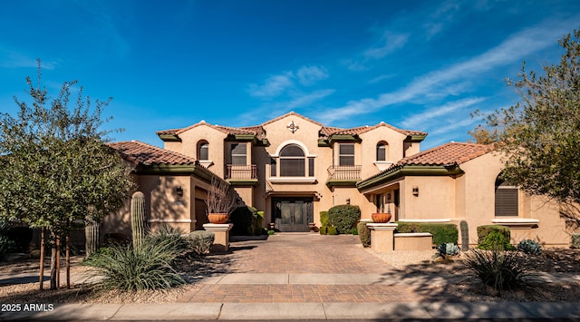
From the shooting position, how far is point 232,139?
2691cm

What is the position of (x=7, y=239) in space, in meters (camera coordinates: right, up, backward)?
(-10.07, -2.78, -14.43)

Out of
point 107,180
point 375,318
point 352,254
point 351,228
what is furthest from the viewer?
point 351,228

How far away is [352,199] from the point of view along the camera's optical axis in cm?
2681

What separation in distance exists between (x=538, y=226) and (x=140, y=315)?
16.1 meters

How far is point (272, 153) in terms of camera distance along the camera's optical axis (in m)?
28.2

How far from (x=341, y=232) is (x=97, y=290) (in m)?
18.5

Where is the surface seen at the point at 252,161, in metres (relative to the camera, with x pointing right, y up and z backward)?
(-2.58, -0.06, -27.75)

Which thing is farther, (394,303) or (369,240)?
(369,240)

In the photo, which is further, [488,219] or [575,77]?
[488,219]

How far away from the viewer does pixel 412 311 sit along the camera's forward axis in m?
7.47

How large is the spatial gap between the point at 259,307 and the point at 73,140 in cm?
589

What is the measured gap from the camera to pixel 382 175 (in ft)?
66.9

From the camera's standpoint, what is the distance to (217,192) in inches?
820

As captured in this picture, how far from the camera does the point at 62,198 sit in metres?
8.14

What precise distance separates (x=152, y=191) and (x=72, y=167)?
8.26 m

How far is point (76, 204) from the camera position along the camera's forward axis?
836 centimetres

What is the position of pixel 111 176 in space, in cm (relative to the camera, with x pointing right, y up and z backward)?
(-390, -34, -885)

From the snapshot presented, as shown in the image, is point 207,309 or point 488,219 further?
point 488,219

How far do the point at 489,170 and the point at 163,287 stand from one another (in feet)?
45.8

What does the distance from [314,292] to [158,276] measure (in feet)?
11.2

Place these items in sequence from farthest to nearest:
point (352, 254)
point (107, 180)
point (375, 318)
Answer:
point (352, 254), point (107, 180), point (375, 318)

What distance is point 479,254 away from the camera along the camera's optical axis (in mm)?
9359
